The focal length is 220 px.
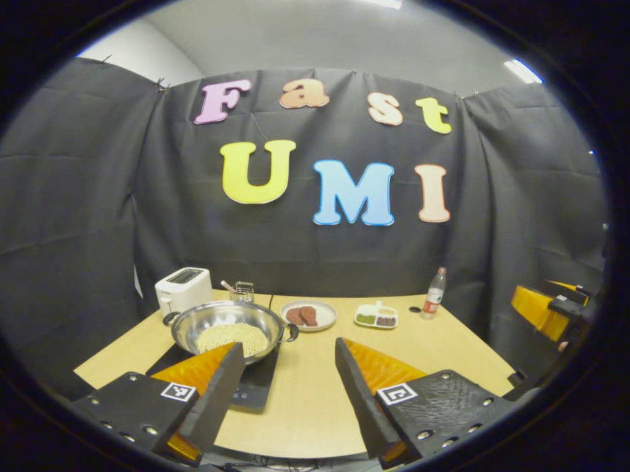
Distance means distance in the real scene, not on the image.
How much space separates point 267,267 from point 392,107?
1.173 meters

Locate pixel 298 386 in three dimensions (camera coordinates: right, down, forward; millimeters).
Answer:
(-28, 416, 394)

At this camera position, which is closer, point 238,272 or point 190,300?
point 190,300

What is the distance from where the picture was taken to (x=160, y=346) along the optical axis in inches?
17.04

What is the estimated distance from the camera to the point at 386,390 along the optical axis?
2.81 inches

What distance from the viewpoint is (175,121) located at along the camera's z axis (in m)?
0.847

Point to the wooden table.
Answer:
[453, 357]

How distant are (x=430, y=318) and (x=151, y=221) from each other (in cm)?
145.8

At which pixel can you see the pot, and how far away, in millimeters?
[227, 327], 528 millimeters

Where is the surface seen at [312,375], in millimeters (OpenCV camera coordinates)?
(4, 412, 444)

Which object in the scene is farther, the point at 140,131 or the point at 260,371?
the point at 140,131

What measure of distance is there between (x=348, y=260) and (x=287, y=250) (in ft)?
0.972

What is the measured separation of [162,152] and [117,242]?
24.05 inches

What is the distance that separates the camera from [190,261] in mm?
949

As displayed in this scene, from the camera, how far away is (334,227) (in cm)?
97.9

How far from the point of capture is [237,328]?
52.9 centimetres

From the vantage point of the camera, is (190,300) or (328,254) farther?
(328,254)

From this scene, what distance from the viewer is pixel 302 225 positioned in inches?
38.12

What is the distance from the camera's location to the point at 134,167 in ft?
2.690

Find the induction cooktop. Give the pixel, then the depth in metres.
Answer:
[257,384], 0.341 metres

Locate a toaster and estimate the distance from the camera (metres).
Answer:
(183, 289), 0.573 metres
